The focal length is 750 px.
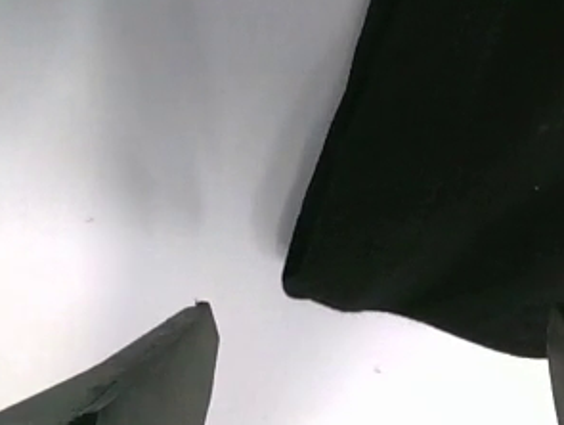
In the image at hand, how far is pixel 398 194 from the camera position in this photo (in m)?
0.162

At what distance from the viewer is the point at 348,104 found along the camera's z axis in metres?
0.155

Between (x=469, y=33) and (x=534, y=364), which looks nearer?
(x=469, y=33)

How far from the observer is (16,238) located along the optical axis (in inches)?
7.57

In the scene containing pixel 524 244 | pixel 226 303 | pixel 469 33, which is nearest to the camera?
pixel 469 33

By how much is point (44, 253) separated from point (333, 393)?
8.2 cm

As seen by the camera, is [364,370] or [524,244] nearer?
[524,244]

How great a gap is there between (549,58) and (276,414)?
12.1 centimetres

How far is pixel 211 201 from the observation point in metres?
0.175

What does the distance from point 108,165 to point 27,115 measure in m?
0.020

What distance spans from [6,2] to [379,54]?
0.250 feet

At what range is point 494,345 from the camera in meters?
0.180

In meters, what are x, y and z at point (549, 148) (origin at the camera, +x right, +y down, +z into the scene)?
(0.056, -0.013, 0.150)

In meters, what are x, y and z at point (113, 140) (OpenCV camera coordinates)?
(-0.037, -0.016, 0.172)

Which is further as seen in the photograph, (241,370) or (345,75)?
(241,370)

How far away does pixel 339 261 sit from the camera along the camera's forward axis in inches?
6.86

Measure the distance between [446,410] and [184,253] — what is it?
8.0cm

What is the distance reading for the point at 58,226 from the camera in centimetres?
18.8

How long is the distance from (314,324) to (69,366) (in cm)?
7.1

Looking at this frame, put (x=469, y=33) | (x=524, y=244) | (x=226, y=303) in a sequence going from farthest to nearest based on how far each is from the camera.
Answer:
(x=226, y=303), (x=524, y=244), (x=469, y=33)

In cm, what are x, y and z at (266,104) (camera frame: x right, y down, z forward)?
(-0.3, -2.3, 16.0)

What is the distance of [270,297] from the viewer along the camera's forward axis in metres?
0.187

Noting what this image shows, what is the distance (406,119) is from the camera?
0.153 m
